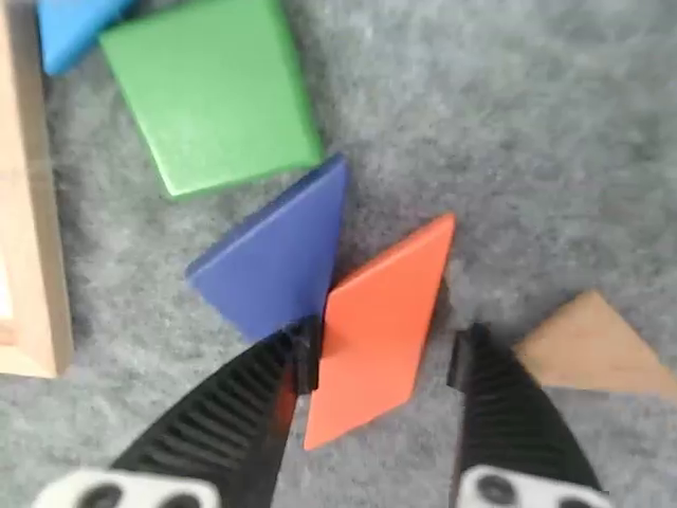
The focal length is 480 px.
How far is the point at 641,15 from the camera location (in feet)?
0.30

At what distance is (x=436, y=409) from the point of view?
0.13 metres

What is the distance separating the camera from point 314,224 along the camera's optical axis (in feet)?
0.36

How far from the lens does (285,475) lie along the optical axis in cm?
15.0

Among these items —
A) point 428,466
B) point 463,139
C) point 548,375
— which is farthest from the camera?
point 428,466

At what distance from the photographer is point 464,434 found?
87 mm

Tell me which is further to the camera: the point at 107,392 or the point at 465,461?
the point at 107,392

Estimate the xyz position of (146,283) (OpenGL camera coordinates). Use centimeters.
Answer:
(-4.7, -0.9, -12.1)

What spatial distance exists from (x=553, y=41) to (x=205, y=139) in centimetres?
7.2

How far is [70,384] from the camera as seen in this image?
0.447ft

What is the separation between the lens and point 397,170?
105 mm

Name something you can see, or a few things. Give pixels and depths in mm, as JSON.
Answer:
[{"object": "dark blue triangle", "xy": [277, 255], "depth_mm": 113}, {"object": "green square", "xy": [217, 95], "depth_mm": 98}, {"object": "orange parallelogram", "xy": [376, 319], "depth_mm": 118}, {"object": "wood-coloured triangle", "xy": [587, 350], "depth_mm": 121}]

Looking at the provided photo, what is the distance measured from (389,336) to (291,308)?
0.03 metres

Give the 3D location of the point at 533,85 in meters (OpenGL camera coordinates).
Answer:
(0.040, 0.033, -0.097)

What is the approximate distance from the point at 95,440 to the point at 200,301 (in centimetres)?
6.4

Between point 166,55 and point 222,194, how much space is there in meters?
0.03

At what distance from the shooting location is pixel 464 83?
0.10 metres

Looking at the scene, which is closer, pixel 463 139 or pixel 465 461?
pixel 465 461
